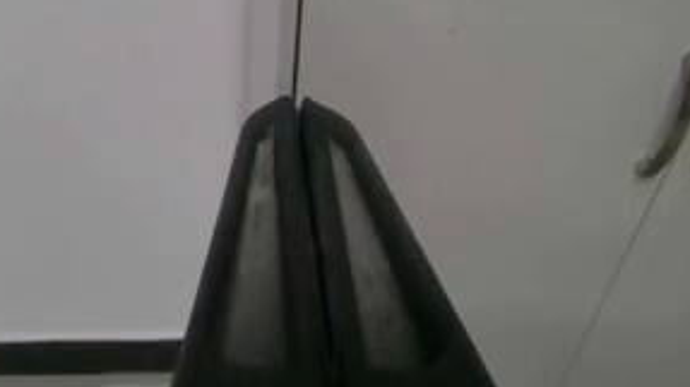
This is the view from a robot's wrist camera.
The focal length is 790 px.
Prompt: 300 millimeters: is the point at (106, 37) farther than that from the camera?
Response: yes

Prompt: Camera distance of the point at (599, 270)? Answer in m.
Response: 0.65 meters

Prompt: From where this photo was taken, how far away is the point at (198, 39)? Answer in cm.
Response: 78 centimeters

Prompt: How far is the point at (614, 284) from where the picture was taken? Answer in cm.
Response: 67 centimeters

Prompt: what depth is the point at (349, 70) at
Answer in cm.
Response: 48 centimeters

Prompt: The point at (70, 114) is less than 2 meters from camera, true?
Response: yes

